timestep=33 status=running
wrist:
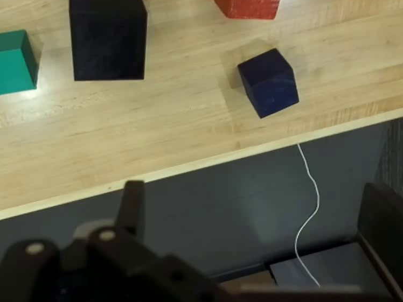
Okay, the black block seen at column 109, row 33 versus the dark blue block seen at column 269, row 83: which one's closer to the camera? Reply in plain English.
The black block is the nearer one.
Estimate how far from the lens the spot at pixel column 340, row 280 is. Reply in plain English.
Approximately 264.8 cm.
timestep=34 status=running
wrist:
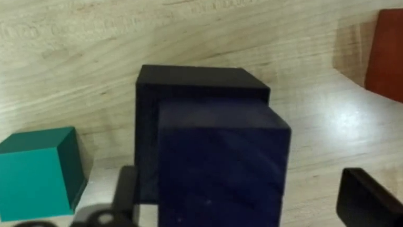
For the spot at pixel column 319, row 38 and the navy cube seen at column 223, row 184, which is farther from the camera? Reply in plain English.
Farther: the spot at pixel column 319, row 38
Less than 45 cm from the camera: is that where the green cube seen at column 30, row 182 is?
Yes.
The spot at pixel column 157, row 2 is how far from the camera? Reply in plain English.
It's about 24.4 cm away.
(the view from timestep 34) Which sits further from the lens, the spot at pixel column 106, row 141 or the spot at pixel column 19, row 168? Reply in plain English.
The spot at pixel column 106, row 141 is further.
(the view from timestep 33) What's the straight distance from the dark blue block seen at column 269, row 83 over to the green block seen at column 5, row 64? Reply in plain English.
That's roughly 27.1 cm.
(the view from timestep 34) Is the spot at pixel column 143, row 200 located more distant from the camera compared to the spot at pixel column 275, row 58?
No.
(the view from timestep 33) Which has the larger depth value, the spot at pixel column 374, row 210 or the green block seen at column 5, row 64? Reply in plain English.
Probably the green block seen at column 5, row 64.
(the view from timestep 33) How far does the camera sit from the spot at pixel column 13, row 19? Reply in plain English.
About 37.8 cm.
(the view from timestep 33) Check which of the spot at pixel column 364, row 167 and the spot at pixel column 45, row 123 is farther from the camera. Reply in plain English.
the spot at pixel column 364, row 167
